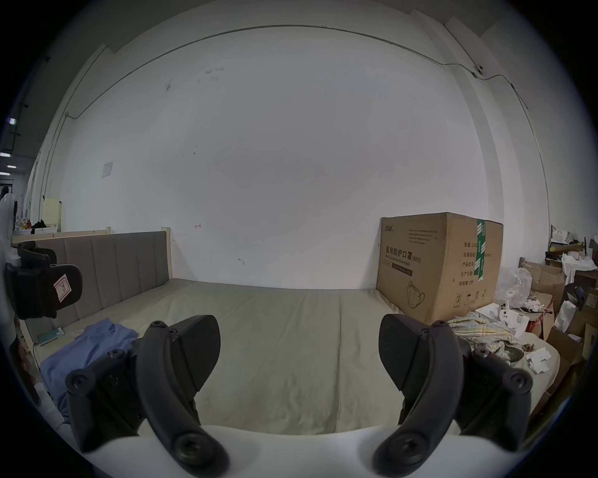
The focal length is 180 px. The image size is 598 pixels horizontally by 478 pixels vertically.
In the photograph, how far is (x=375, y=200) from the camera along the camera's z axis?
3.602 ft

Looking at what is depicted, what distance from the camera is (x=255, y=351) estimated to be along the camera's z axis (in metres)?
0.486

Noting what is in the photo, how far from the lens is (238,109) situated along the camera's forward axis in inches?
41.19

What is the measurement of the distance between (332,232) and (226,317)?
783mm

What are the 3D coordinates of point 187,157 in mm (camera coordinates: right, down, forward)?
(-843, -618, 1069)

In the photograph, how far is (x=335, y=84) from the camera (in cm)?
102.3

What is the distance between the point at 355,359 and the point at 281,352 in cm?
23.9

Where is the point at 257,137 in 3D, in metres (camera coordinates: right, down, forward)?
(-0.288, -0.702, 1.065)

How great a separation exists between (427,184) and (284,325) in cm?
133.9

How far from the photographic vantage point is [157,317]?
1.825 feet

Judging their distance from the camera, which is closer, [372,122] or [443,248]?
[443,248]

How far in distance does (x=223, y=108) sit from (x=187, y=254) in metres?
1.143

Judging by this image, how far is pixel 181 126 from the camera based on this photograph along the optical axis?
104.7 cm

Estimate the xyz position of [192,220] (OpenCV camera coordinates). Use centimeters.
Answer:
(-75.6, -13.5, 110.2)

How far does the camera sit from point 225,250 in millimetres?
1119

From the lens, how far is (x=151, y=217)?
3.590ft

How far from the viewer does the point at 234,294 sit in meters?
0.949

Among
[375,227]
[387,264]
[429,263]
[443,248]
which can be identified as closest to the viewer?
[443,248]

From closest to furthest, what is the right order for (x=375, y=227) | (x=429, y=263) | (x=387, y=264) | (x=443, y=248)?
1. (x=443, y=248)
2. (x=429, y=263)
3. (x=387, y=264)
4. (x=375, y=227)

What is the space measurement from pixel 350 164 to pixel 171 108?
1648mm

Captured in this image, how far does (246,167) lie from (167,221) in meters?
0.728

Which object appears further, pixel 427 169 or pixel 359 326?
pixel 427 169
